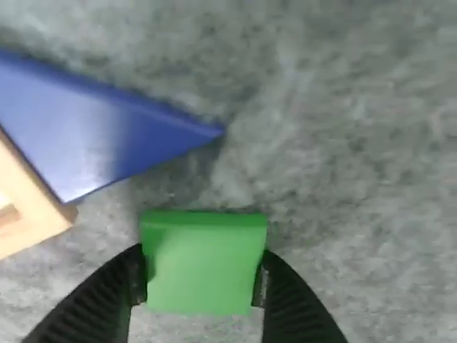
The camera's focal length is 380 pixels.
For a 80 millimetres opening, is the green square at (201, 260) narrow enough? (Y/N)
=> Y
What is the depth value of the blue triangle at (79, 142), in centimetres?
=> Looks like 10.1 centimetres.
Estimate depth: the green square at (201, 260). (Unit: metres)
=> Roughly 0.118 metres.
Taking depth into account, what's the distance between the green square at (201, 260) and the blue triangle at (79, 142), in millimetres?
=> Looks like 51 millimetres.
